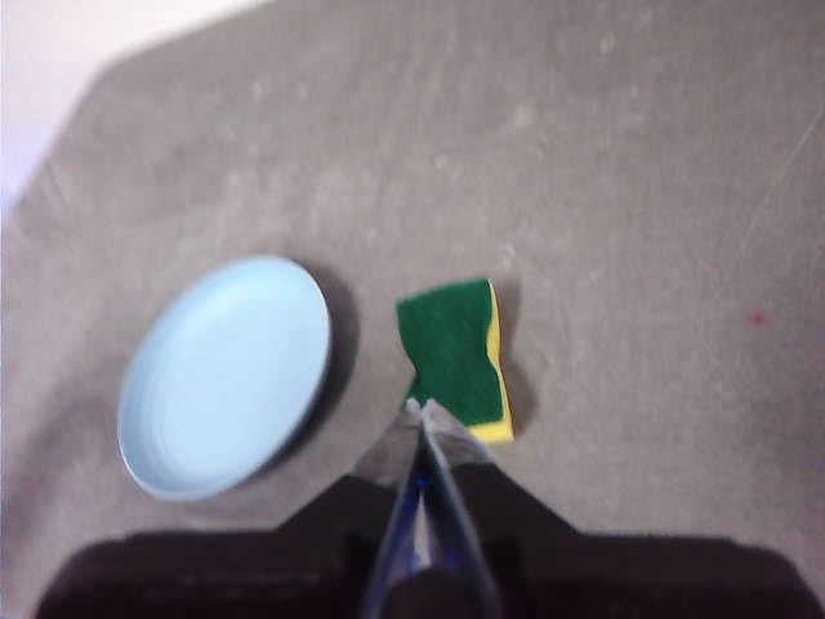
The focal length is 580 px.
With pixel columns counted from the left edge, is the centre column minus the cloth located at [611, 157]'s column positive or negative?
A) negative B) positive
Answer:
A) negative
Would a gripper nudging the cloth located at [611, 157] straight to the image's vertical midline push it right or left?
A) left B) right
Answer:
A) left
